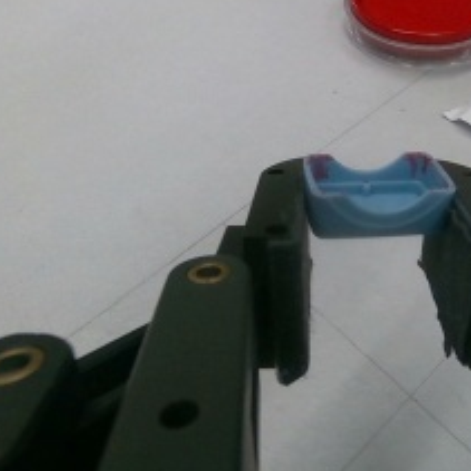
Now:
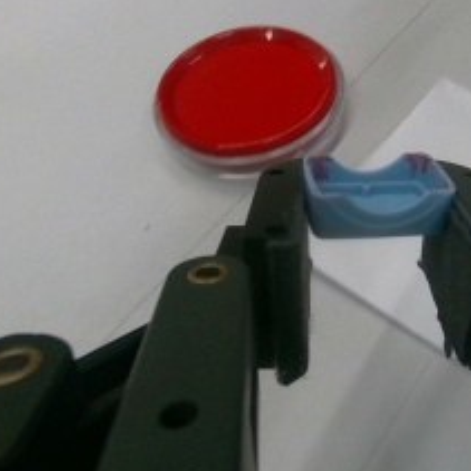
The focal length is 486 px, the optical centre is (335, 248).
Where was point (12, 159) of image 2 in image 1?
[216, 31]
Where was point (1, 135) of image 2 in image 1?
[205, 13]
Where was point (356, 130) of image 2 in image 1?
out of view
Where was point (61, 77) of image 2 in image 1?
out of view
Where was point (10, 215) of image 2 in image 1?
[217, 69]
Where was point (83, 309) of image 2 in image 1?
[284, 139]
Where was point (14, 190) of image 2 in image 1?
[220, 53]
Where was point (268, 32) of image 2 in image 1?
out of view
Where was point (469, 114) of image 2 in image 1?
out of view
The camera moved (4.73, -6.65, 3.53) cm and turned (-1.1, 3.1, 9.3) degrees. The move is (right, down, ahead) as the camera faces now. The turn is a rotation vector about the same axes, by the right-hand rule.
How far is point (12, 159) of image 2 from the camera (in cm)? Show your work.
Same point in image 1: (216, 31)
Lens distortion: small
Corrected for the turn = (216, 31) rotated by (1.1, -3.1, -9.3) degrees = (151, 41)
Disparity in x = 151 - 12 = 139 px
Pixels from centre = 151 - 335 = -184 px
Depth = (focal length * move right - pixels from centre * move ahead) / disparity = (486 * 4.73 - (-184) * 3.53) / 139 = (2298.78 - (-649.52)) / 139 = 2948.3 / 139 = 21.2 cm
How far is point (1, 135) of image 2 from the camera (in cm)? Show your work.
Same point in image 1: (205, 13)
Lens distortion: small
Corrected for the turn = (205, 13) rotated by (1.1, -3.1, -9.3) degrees = (137, 24)
Disparity in x = 137 - 1 = 136 px
Pixels from centre = 137 - 335 = -198 px
Depth = (focal length * move right - pixels from centre * move ahead) / disparity = (486 * 4.73 - (-198) * 3.53) / 136 = (2298.78 - (-698.94)) / 136 = 2997.72 / 136 = 22.0 cm
